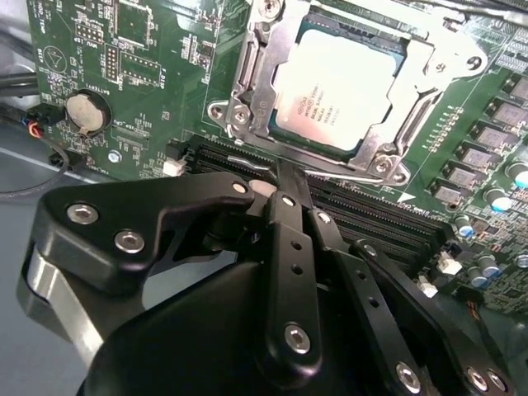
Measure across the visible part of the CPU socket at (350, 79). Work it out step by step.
Real size ≈ 8.4 cm
Endpoints: (243, 40), (432, 110)
Apparent size = √((432 - 243)² + (110 - 40)²) = 202 px
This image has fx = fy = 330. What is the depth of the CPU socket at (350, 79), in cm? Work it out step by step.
Depth = focal length × real size / apparent size = 330 × 8.4 / 202 = 13.7 cm
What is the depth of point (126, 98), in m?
0.17
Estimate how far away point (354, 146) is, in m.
0.15
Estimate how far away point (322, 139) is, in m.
0.15
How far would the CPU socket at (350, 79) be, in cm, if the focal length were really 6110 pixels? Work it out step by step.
Depth = focal length × real size / apparent size = 6110 × 8.4 / 202 = 254.1 cm
